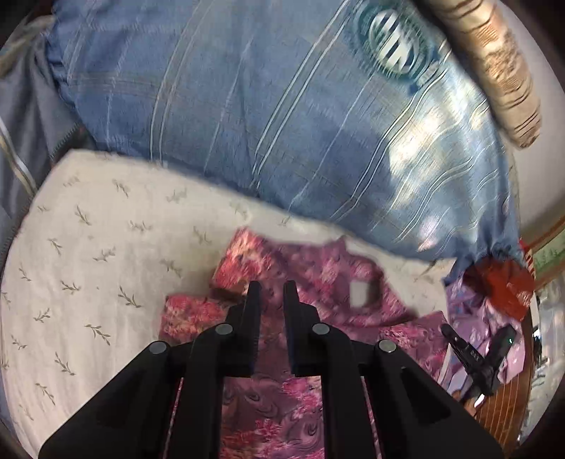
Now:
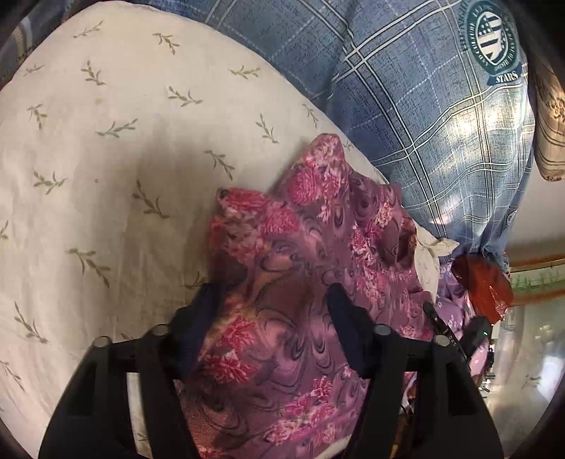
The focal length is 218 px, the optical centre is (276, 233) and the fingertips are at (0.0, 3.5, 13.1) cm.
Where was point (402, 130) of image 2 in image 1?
[336, 188]
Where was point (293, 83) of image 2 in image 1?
[228, 183]
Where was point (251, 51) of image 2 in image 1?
[180, 174]
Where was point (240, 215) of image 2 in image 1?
[174, 312]
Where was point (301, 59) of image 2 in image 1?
[225, 161]
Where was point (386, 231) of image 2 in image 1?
[336, 286]
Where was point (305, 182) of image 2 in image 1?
[227, 271]
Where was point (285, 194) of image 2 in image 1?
[214, 284]
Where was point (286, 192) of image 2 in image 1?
[215, 282]
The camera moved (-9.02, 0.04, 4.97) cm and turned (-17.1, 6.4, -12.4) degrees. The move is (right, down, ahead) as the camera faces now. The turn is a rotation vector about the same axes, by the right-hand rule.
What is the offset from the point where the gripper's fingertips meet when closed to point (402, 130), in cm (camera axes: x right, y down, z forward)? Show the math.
Same point in image 1: (336, 188)
Lens distortion: too large to triangulate
Depth ≈ 23.1 cm
Right of the camera ≈ 16.8 cm
Down from the camera ≈ -13.7 cm
Offset = (right, down, depth) − fingertips = (16.8, -13.7, 23.1) − (0.0, 3.5, 13.1) = (16.8, -17.2, 10.0) cm
Between the fingers? no
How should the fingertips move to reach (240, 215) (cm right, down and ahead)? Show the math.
Same point in image 1: (174, 312)
Lens distortion: too large to triangulate
Depth ≈ 12.1 cm
Right of the camera = (x − centre x) × depth / focal length = (240 − 276) × 12.1 / 218 = -2.0 cm
Down from the camera = (y − centre y) × depth / focal length = (215 − 233) × 12.1 / 218 = -1.0 cm
Offset = (right, down, depth) − fingertips = (-2.0, -1.0, 12.1) − (0.0, 3.5, 13.1) = (-2.0, -4.5, -1.0) cm
Between the fingers? no
